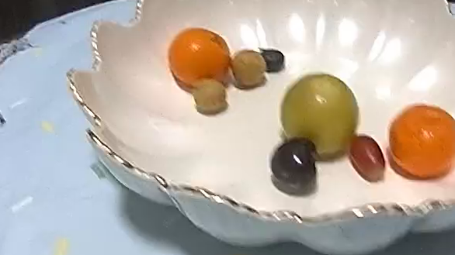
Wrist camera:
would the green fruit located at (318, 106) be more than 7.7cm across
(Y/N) N
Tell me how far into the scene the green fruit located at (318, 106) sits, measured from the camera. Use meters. 0.268m
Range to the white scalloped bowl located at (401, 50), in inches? 13.9in
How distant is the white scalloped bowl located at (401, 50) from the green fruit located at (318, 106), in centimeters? 12.7cm
